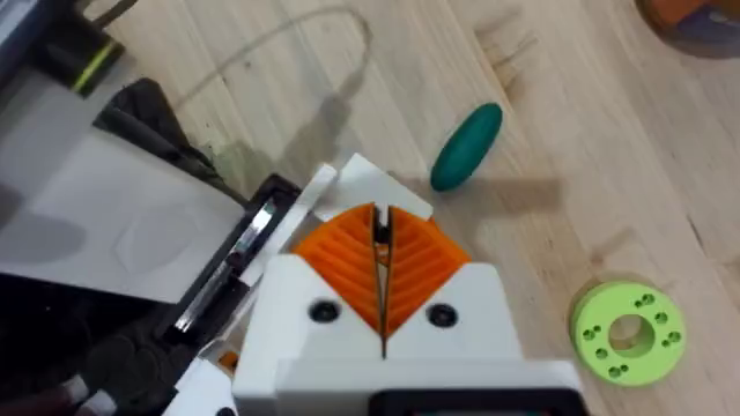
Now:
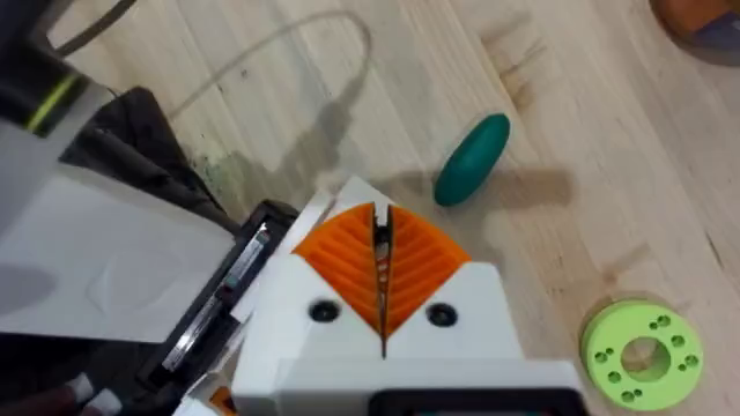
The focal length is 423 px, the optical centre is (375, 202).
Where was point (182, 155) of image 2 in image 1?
[188, 142]
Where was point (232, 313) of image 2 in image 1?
[242, 278]
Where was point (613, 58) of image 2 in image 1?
[600, 50]
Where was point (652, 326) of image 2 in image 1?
[637, 304]
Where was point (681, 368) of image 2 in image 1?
[664, 343]
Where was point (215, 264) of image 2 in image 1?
[226, 232]
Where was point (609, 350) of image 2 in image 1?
[597, 328]
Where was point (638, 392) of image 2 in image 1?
[625, 367]
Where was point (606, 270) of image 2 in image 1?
[594, 253]
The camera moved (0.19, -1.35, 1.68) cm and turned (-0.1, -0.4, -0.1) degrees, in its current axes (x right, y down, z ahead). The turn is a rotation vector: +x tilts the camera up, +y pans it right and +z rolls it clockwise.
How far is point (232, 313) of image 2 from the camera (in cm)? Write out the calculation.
Match in image 1: (242, 278)
Lens distortion: small
With the camera's turn undone = (242, 278) rotated by (0.1, 0.4, 0.1) degrees = (245, 277)
Shift in y = 277 - 313 = -36 px
Pixels from centre = 277 - 202 = 75 px
Depth = (focal length * move down - pixels from centre * move ahead) / shift = (423 * (-1.35) - 75 * 1.68) / (-36) = (-571.05 - 126) / (-36) = -697.05 / (-36) = 19.4 cm
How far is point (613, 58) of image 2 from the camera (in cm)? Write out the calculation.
Match in image 1: (600, 50)
Lens distortion: small
With the camera's turn undone = (600, 50) rotated by (0.1, 0.4, 0.1) degrees = (604, 49)
Shift in x = 604 - 613 = -9 px, too small to triangulate
Depth ≈ 35.1 cm
